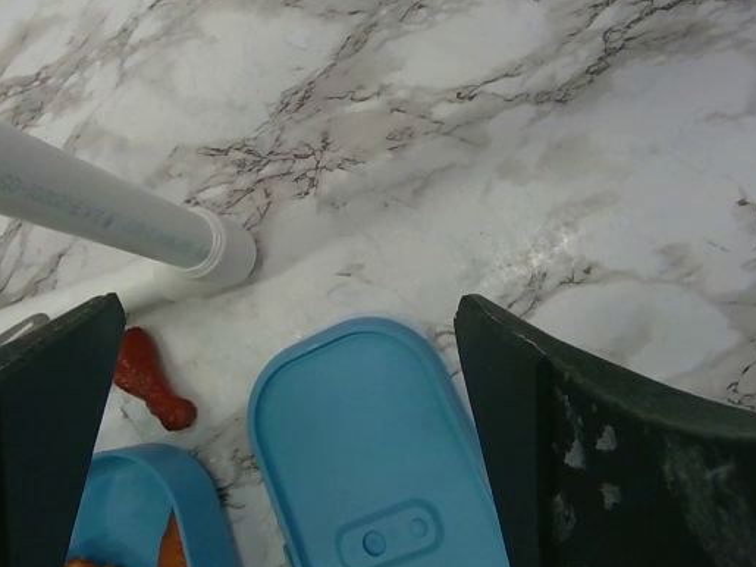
Would it be wrong to say the gripper is to the left of the red sausage at (138,376) in the wrist camera image? Answer in JSON.
Answer:
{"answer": "yes"}
If the red sausage at (138,376) were pushed straight away from the blue lid at (367,450), which way would it move from the camera's view, right or left? Answer in JSON.
Answer:
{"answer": "left"}
